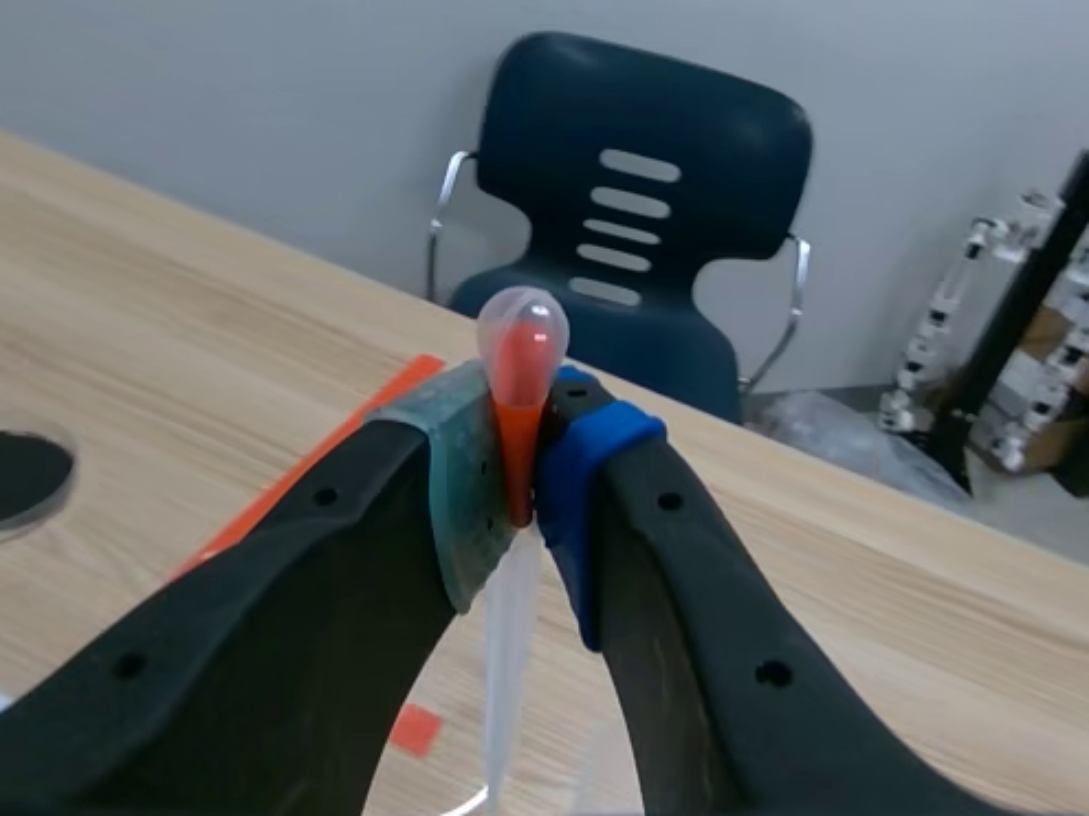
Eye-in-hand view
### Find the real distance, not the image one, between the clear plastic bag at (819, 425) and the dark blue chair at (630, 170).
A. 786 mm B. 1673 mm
A.

